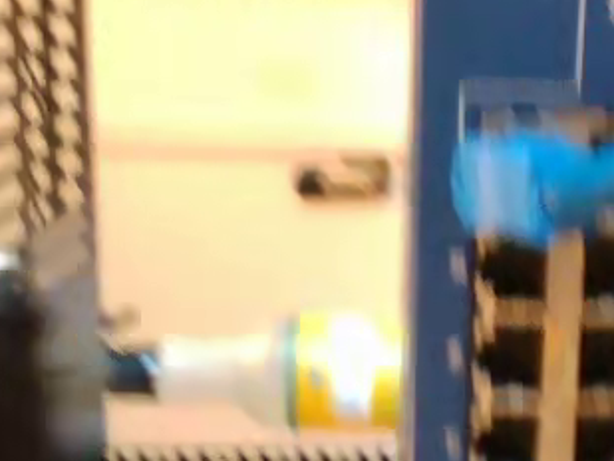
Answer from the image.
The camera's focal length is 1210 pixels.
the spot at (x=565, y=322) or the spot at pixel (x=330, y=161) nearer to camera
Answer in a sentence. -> Of the spot at pixel (x=330, y=161) and the spot at (x=565, y=322), the one nearer the lens is the spot at (x=565, y=322).
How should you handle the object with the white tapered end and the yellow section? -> Grip it gently around its wider part and keep it level in case it holds liquid.
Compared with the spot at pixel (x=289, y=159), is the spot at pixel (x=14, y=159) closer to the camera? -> yes
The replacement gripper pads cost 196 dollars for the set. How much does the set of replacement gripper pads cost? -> 196 dollars
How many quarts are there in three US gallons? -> There are 12 quarts in three US gallons.
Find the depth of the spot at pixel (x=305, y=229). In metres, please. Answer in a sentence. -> From the lens, the spot at pixel (x=305, y=229) is about 2.62 metres away.
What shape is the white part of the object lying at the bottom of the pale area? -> It is rounded and tapers to a narrower neck on the left.
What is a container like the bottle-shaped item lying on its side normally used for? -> Holding and dispensing a liquid
